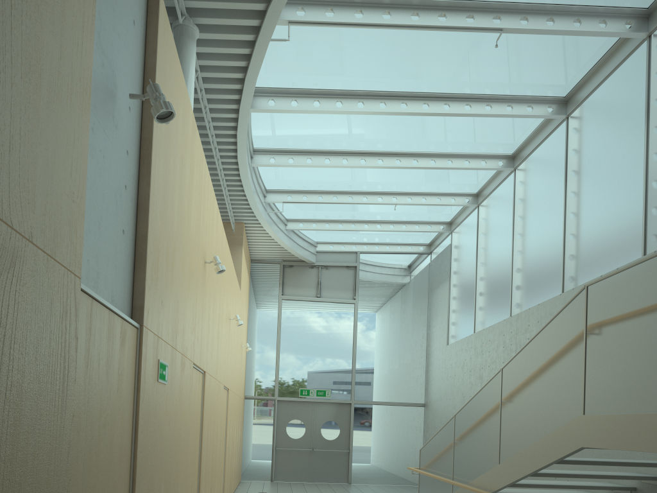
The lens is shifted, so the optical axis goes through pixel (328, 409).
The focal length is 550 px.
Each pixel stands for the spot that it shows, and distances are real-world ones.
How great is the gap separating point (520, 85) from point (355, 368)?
7.89 metres

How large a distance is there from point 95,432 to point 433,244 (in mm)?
13054

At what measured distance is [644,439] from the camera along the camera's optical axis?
3.45 m

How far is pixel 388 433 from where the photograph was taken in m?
14.3

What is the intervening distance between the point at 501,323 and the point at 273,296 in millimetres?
6471

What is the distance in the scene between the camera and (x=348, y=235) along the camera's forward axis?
13.6 metres

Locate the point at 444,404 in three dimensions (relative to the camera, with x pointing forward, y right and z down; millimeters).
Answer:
(12693, 2697, -117)

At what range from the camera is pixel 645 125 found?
19.7ft

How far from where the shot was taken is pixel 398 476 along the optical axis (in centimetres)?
1426

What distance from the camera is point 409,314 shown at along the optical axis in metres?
14.4

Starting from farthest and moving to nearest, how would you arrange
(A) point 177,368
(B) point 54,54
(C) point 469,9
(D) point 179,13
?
(C) point 469,9, (D) point 179,13, (A) point 177,368, (B) point 54,54

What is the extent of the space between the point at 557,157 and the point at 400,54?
289cm

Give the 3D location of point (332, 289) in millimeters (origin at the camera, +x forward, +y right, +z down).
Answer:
(14264, 92, -3153)

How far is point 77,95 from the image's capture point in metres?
2.09

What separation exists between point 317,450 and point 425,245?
6141 mm

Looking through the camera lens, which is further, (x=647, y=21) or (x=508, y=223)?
(x=508, y=223)

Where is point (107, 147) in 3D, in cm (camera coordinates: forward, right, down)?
(269, -109, -129)

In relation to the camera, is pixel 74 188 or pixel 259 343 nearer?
pixel 74 188

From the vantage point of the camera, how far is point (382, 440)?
14251 mm

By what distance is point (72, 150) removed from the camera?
2.07 meters

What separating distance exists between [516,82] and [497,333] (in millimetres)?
3950

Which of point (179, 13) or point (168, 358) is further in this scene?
point (179, 13)

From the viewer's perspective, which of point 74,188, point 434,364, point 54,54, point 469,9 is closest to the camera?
point 54,54
